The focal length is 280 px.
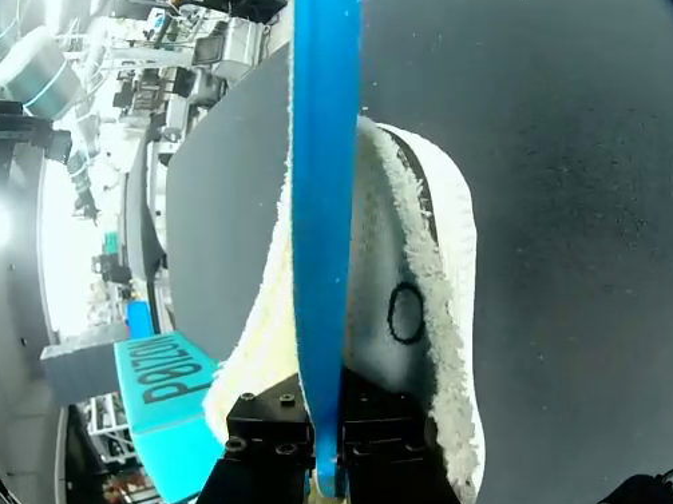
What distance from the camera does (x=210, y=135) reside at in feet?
1.14

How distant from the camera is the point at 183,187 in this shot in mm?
442

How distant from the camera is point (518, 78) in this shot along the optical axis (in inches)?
3.81

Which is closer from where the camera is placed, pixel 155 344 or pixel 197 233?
pixel 197 233

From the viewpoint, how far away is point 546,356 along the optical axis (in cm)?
9.8

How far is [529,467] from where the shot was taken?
0.09 metres

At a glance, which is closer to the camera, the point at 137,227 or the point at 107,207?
the point at 137,227

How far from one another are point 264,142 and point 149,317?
4.148 ft

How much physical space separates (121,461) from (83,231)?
3.83 m

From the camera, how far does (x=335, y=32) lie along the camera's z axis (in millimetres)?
38

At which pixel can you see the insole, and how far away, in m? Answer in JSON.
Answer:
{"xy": [327, 142], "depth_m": 0.045}

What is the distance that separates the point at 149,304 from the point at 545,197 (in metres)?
1.38

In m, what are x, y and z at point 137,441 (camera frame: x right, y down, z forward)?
(-0.191, 0.179, 0.173)

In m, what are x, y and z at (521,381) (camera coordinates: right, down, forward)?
(0.091, 0.061, 0.106)

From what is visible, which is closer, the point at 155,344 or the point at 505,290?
the point at 505,290

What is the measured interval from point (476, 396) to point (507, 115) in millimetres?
142

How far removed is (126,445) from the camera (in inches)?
94.11

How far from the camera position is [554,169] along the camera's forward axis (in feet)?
0.31
